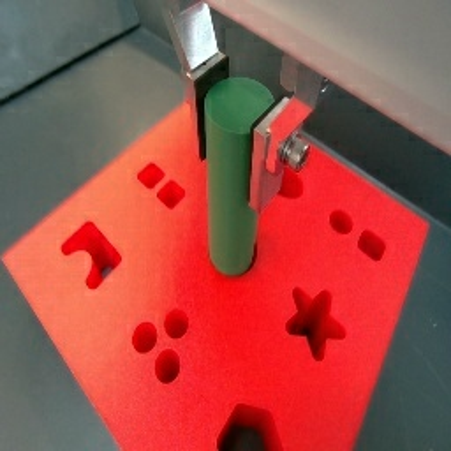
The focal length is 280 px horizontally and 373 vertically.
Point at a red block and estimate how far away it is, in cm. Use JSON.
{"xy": [171, 351], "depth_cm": 16.5}
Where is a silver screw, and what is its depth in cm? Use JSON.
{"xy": [293, 152], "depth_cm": 10.7}
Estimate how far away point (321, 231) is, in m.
0.21
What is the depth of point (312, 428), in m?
0.15
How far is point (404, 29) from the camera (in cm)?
6.3
